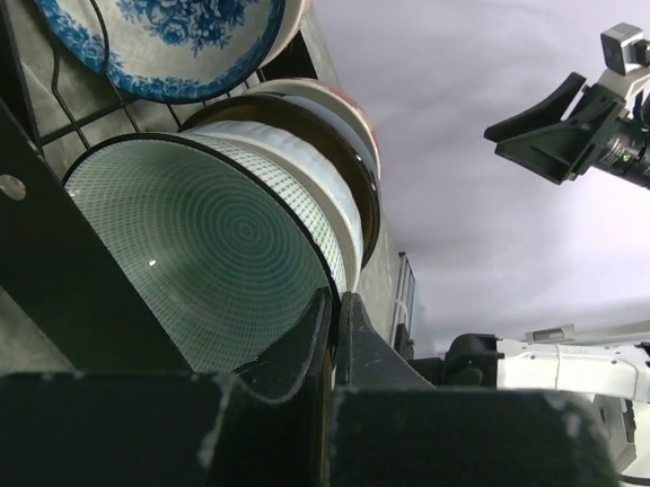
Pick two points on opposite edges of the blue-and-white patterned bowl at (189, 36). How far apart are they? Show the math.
Real size ≈ 10.1 cm
Edges: (59, 38), (274, 38)
Size in pixels = 274 - 59 = 215 px
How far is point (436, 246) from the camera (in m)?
0.874
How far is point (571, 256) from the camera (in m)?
0.852
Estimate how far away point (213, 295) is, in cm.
19.1
